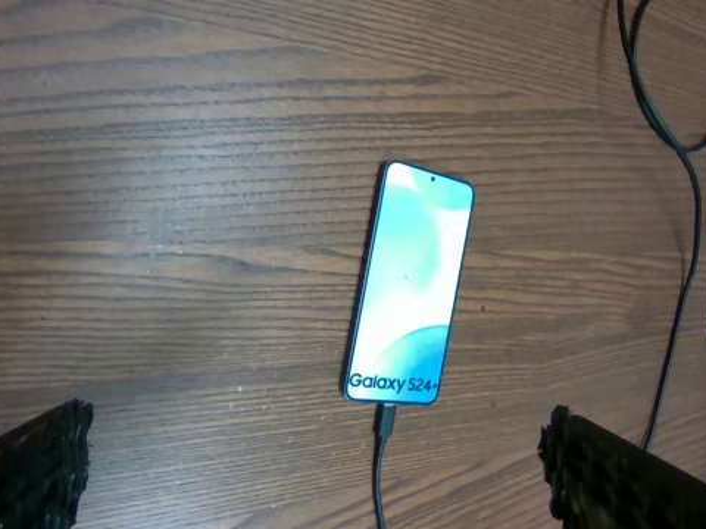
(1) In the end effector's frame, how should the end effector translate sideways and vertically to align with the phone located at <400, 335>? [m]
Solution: right 0.051 / down 0.109
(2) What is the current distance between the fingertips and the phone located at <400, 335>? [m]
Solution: 0.228
